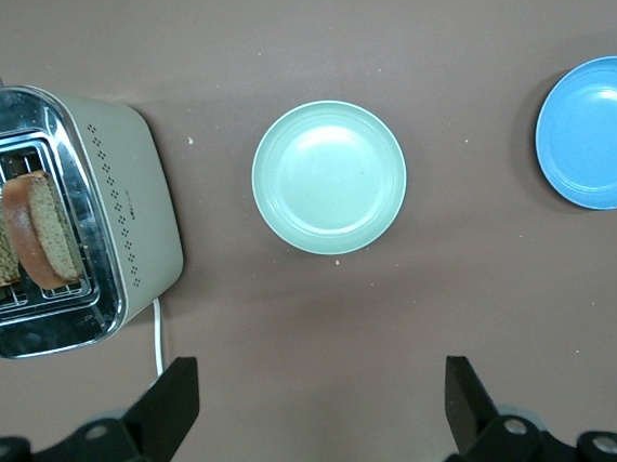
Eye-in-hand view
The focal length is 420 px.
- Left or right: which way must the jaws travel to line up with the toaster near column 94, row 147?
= left
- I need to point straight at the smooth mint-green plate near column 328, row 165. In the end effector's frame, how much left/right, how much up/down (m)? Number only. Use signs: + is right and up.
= (-0.018, 0.083)
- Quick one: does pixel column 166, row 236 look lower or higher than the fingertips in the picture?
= higher
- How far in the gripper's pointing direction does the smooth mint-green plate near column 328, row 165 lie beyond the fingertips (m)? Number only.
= 0.400
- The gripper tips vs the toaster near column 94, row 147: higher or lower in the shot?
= lower
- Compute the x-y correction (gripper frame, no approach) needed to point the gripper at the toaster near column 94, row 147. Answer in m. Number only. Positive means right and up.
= (-0.234, 0.098)
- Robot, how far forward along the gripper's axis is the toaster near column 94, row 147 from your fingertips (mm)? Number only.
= 243
